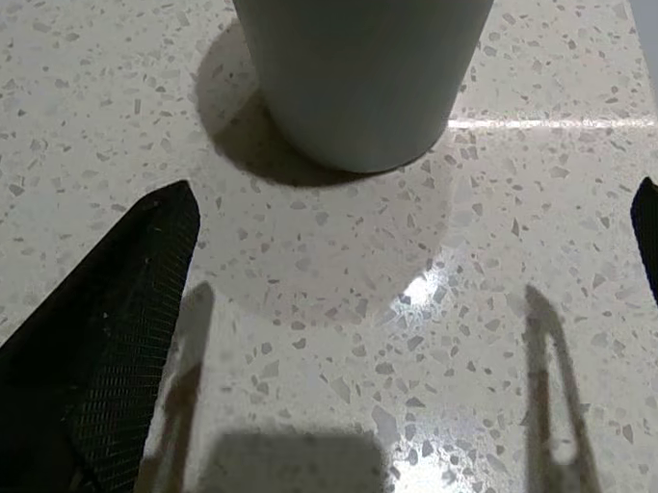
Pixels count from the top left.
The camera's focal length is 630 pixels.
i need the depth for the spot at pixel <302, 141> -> The camera is 7.4 inches from the spot at pixel <302, 141>.
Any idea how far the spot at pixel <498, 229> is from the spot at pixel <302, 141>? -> Just about 2.6 inches.
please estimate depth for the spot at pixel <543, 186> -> I'd say 7.6 inches.
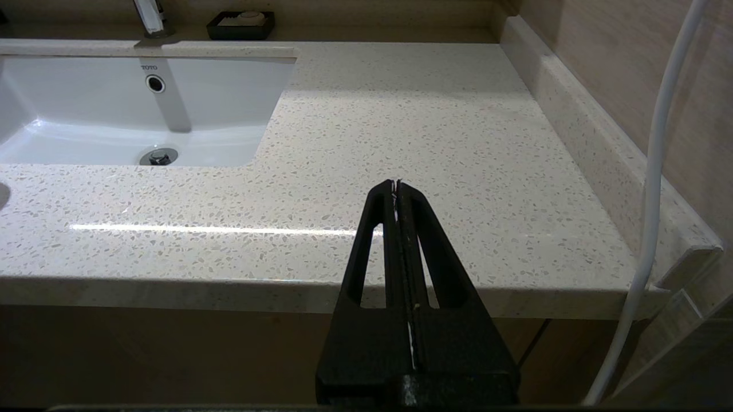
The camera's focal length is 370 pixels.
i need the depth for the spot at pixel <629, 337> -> The camera is 10.8 inches from the spot at pixel <629, 337>.
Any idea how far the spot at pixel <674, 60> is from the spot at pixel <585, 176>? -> Just about 4.4 inches.
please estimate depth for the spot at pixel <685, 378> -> I'd say 10.1 inches.
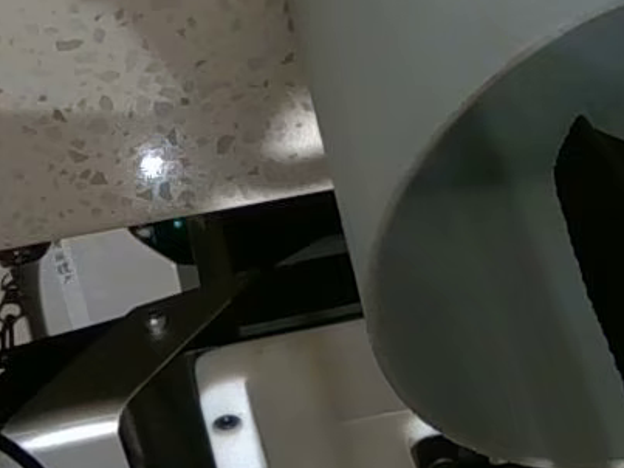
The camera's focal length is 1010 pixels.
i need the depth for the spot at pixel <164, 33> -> The camera is 8.9 inches from the spot at pixel <164, 33>.
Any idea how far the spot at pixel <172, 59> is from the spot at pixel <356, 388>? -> Just about 7.3 inches.
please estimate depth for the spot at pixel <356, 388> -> I'd say 15.0 inches.
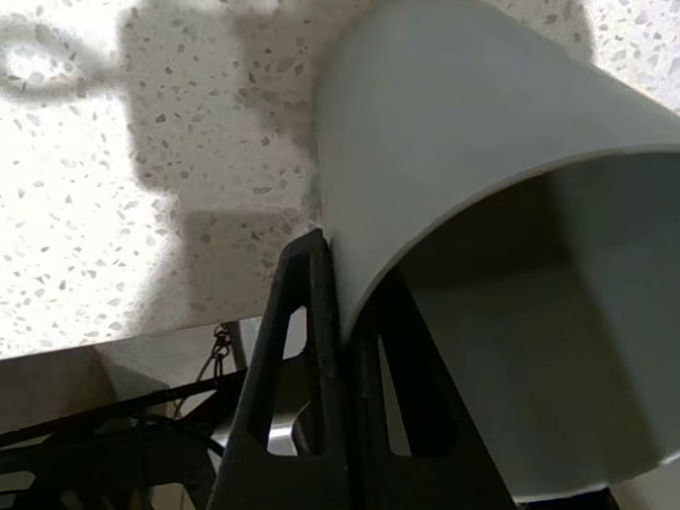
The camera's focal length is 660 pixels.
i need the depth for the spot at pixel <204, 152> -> The camera is 8.3 inches from the spot at pixel <204, 152>.
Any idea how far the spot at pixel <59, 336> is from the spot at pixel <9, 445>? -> Just about 7.8 inches.
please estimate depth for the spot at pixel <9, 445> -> I'd say 15.4 inches.
